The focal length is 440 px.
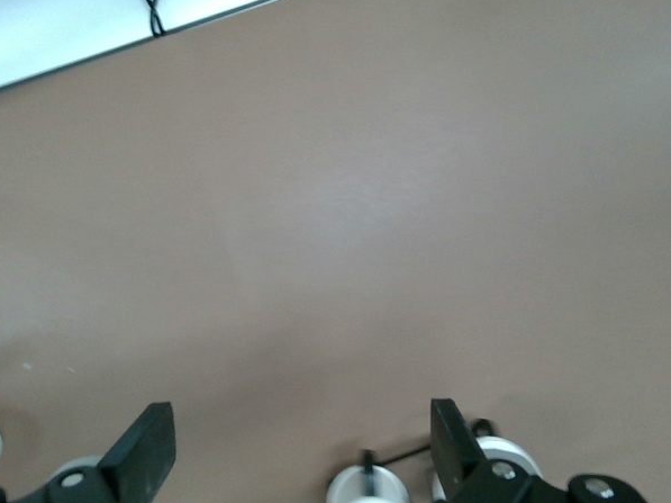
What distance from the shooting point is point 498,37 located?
0.610m

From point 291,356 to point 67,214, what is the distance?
14.38 inches

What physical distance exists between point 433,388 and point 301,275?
24.5 centimetres

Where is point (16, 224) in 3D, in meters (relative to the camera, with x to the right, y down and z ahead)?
(-0.439, -0.037, 0.589)

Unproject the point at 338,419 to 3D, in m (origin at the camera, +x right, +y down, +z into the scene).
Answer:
(0.005, 0.235, 0.610)

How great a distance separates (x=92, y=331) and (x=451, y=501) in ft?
2.048

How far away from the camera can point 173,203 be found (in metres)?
0.597

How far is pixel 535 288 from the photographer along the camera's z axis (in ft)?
2.030

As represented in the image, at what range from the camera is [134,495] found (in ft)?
0.385

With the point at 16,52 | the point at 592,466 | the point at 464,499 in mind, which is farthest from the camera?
the point at 592,466

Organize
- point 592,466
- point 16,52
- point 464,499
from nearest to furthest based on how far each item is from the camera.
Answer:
1. point 464,499
2. point 16,52
3. point 592,466

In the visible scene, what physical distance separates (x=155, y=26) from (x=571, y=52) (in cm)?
58.4

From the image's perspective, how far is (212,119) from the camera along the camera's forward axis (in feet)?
1.957

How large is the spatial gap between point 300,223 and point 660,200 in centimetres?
51.7

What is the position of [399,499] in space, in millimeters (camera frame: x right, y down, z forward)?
(73, 283, 495)

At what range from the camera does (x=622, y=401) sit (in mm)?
626

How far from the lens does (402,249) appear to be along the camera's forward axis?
610 mm

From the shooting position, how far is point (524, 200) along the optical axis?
2.020 ft

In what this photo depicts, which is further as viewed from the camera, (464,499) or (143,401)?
(143,401)

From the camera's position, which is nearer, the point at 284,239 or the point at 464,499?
the point at 464,499

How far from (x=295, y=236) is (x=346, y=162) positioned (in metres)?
0.126

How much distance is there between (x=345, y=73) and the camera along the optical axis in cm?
60.2
